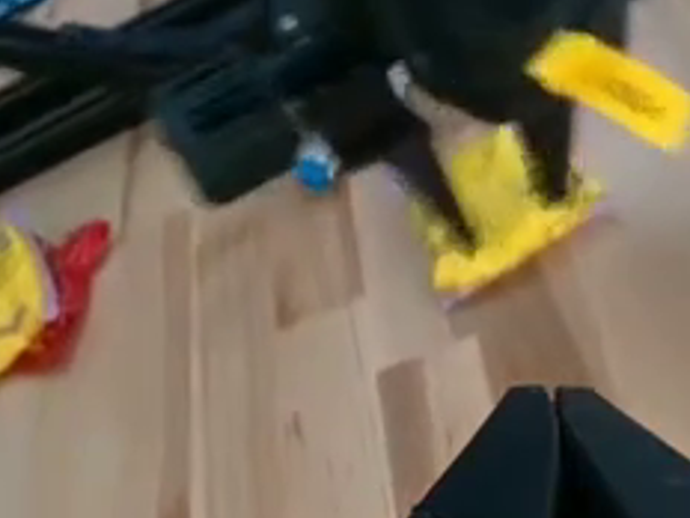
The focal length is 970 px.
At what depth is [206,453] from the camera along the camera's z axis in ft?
1.33

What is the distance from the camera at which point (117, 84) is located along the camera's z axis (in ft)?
1.78

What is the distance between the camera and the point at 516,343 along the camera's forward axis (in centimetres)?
35.7

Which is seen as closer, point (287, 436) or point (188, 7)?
point (287, 436)

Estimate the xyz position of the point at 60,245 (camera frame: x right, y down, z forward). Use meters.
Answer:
(-0.147, -0.007, 0.531)

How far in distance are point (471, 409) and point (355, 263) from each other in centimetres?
9.7

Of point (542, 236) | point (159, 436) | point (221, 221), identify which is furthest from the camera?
point (221, 221)

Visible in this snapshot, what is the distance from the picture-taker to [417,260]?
0.40 m

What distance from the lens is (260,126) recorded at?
27.0cm

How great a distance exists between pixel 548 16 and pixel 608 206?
6.14 inches

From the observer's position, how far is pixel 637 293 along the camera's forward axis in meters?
0.34

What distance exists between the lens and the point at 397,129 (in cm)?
28.8

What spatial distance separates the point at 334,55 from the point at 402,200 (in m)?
0.15

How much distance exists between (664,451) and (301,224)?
0.37 meters

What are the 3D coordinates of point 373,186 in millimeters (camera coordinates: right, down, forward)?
(14, -33, 442)

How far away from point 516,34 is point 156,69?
34.0 cm

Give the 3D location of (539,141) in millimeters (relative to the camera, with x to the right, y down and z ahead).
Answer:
(67, -40, 321)

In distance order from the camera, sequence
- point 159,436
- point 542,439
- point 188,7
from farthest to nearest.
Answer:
point 188,7, point 159,436, point 542,439

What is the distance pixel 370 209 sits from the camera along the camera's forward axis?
1.427 ft

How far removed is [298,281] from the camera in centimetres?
43.2

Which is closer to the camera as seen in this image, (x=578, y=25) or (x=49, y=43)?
(x=578, y=25)

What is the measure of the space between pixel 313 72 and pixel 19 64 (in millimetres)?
295

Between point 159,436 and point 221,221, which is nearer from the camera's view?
point 159,436
